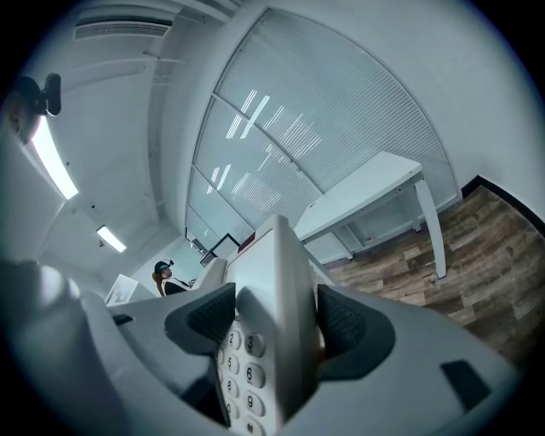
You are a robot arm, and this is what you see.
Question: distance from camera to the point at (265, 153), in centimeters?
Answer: About 119.6cm.

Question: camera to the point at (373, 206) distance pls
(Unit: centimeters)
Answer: About 46.2cm.

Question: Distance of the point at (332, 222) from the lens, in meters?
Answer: About 0.582m.

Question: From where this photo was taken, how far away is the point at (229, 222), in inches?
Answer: About 81.9in.

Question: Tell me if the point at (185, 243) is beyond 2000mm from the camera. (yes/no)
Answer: Yes.

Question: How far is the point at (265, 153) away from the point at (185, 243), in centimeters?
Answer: About 416.7cm.

